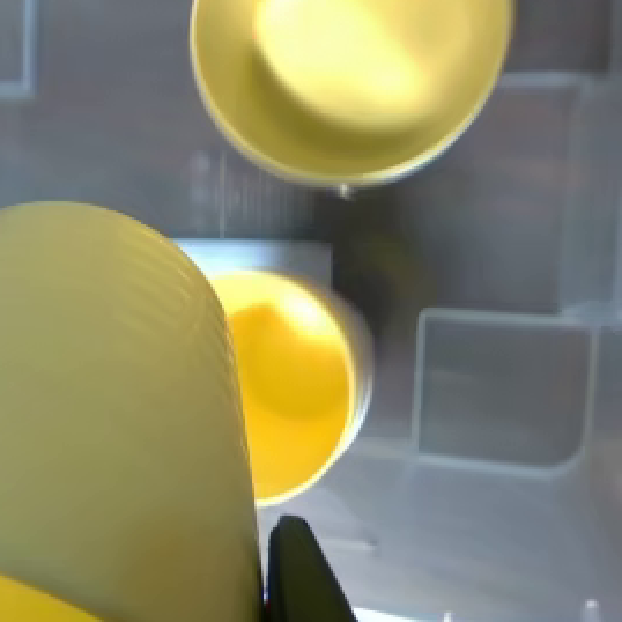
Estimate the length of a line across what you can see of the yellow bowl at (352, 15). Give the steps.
Real size: about 11.6 cm
Edges: (190, 38), (509, 38)
Apparent size = 509 - 190 = 319 px
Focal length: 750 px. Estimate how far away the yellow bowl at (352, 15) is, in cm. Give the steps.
Distance = focal length * real size / apparent size = 750 * 11.6 / 319 = 27.3 cm
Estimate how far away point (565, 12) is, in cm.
31.9
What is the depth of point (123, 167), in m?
0.381
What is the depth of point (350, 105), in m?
0.283
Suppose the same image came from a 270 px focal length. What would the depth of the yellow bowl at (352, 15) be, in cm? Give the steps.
Distance = focal length * real size / apparent size = 270 * 11.6 / 319 = 9.8 cm
